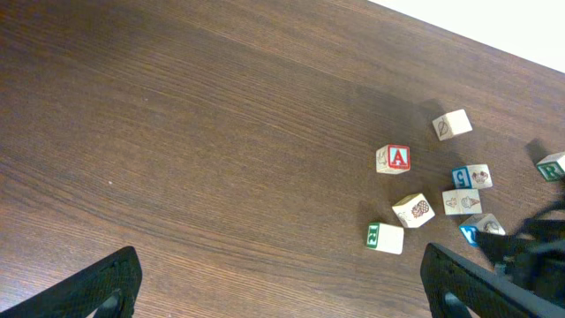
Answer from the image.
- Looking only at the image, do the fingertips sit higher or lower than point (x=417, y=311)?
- higher
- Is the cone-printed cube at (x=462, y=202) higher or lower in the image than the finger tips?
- higher
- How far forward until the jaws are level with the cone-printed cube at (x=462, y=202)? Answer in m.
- 0.225 m
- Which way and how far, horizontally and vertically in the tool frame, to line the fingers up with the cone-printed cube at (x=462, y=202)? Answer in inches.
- right: 8.8 in, down: 5.2 in
